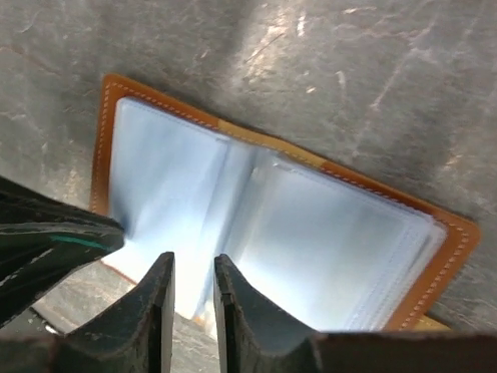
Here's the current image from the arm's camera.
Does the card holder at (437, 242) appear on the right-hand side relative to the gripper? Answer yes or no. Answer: Yes
